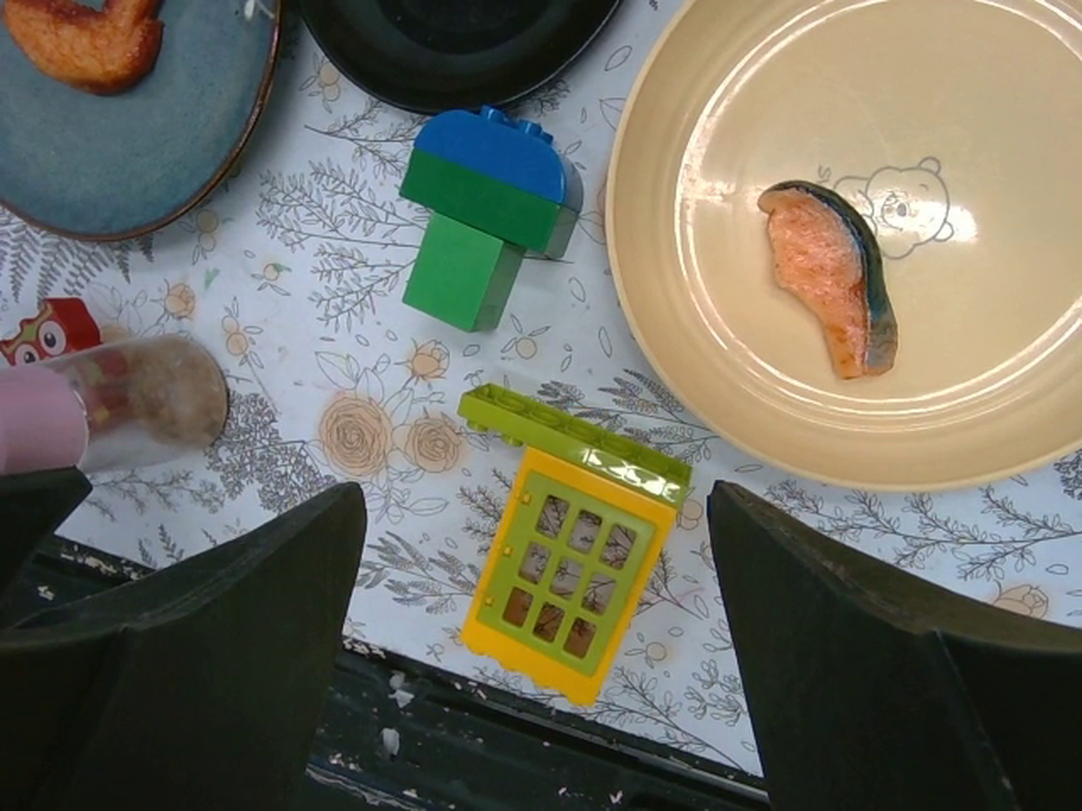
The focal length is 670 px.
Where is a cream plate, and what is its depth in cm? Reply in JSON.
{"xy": [934, 110], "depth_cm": 23.1}
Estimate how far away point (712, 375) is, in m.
0.255
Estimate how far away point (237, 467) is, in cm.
34.4
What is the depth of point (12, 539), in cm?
22.8
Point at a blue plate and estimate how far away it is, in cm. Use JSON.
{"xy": [95, 168], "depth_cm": 31.7}
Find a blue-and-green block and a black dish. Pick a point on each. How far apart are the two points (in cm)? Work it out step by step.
Blue-and-green block: pixel (464, 274), depth ≈ 25.8 cm
Black dish: pixel (430, 58), depth ≈ 26.6 cm
Difference in the image plane ≈ 9.1 cm
Depth difference = 26.6 − 25.8 = 0.8 cm
Total distance = √(difference in the image plane² + depth difference²) = √(9.1² + 0.8²) = 9.1 cm
